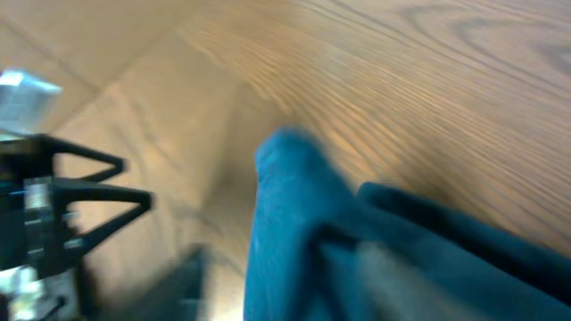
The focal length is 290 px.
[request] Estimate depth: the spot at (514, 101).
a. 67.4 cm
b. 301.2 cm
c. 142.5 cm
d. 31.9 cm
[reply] d. 31.9 cm
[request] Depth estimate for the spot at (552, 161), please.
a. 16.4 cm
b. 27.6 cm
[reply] b. 27.6 cm
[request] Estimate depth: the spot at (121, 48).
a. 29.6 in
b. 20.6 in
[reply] a. 29.6 in
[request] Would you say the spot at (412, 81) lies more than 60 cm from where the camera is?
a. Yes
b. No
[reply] b. No
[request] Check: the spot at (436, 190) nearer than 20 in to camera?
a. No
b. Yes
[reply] b. Yes
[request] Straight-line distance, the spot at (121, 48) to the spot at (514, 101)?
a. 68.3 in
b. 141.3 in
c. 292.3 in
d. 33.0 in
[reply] d. 33.0 in
